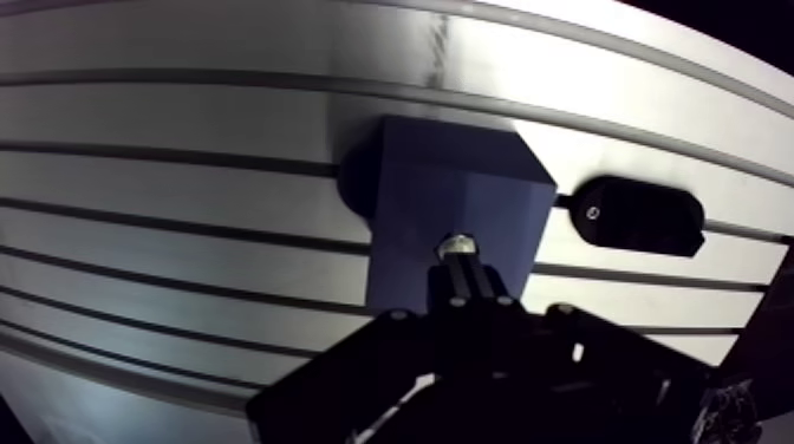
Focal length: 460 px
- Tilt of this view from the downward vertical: 30 deg
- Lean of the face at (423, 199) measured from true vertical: 89 deg
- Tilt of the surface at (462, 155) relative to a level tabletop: 90 deg
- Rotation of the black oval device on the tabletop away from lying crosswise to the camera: 1 deg
